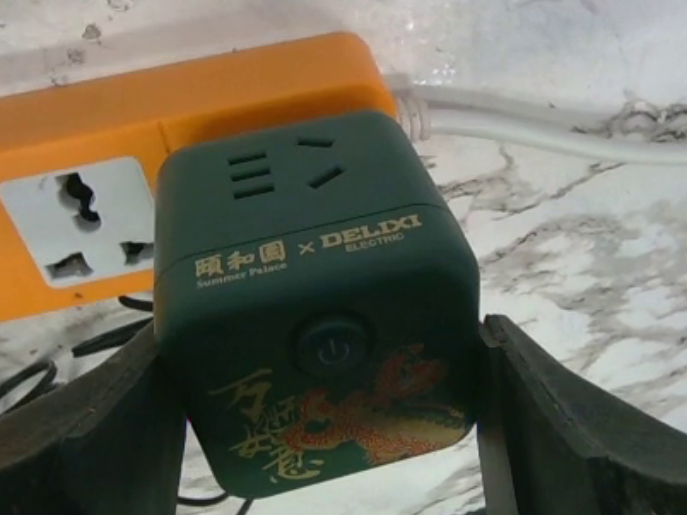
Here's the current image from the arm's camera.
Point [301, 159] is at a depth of 0.135 m.
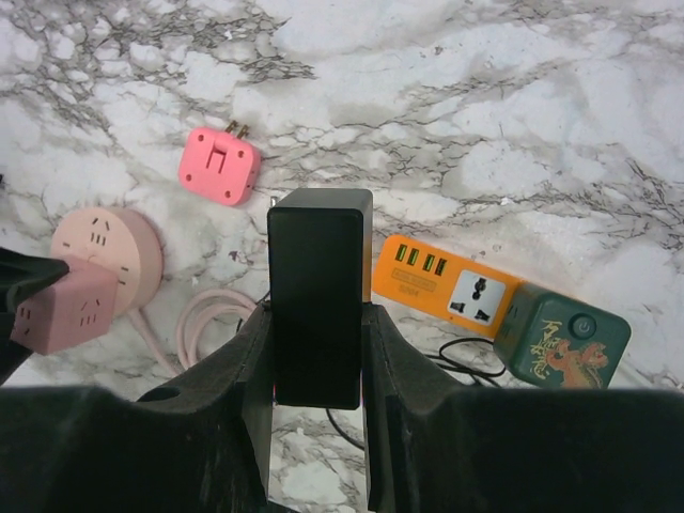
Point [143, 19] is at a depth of 0.388 m.
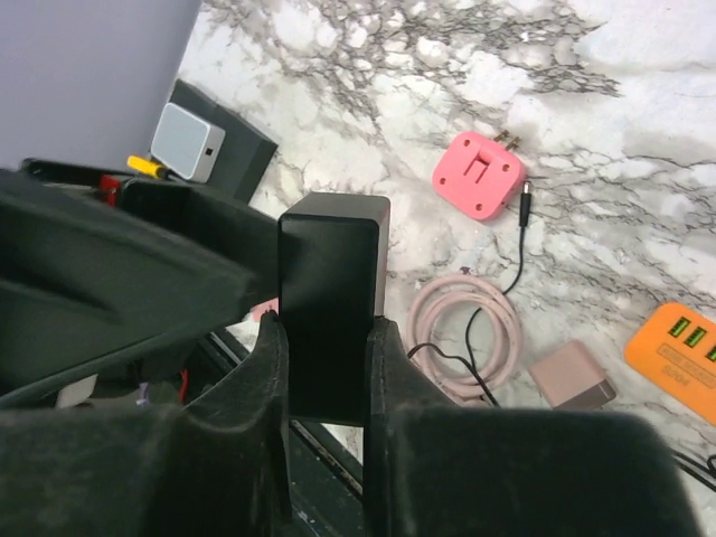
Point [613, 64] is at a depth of 0.318 m.
